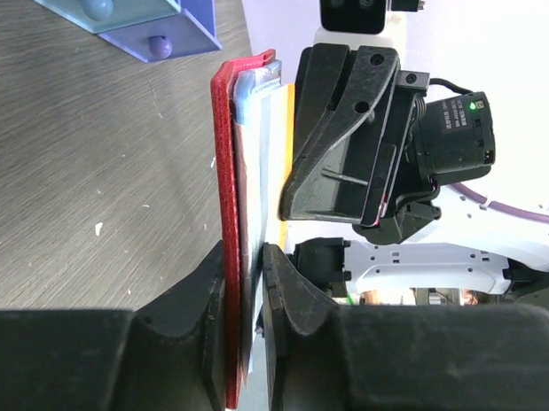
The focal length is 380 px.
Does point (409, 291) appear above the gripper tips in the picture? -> no
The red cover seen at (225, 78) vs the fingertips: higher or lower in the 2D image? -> higher
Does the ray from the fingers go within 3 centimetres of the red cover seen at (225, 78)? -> no
